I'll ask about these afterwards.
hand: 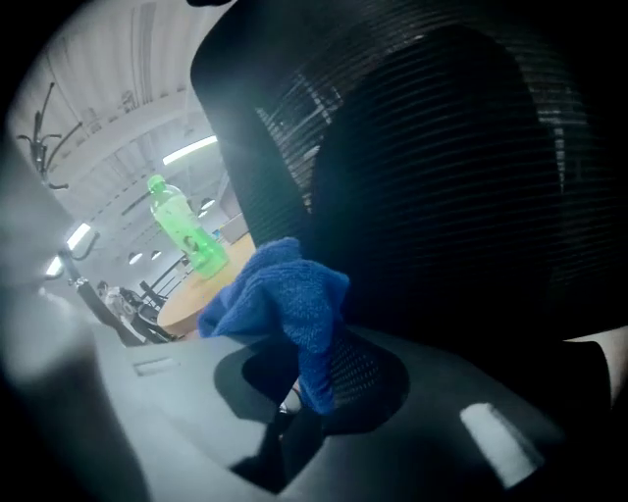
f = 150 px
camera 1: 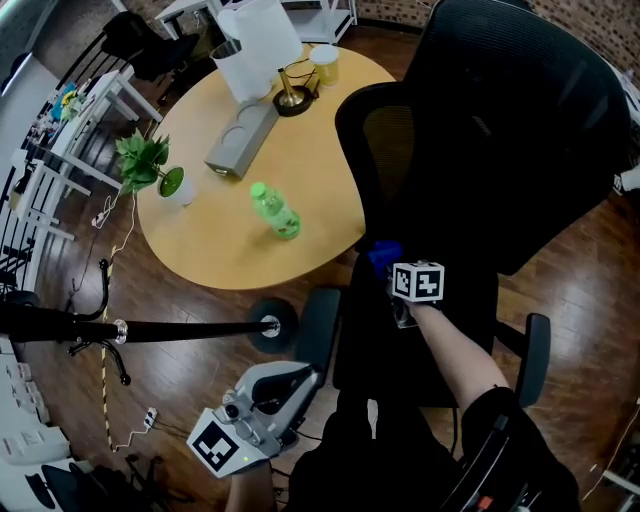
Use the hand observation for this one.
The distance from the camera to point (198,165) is 300cm.
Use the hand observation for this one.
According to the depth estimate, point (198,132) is 208cm from the camera.
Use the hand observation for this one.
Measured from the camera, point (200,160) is 289cm away.
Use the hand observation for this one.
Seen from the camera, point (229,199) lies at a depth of 575cm.
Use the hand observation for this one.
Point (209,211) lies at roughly 591cm from the camera.
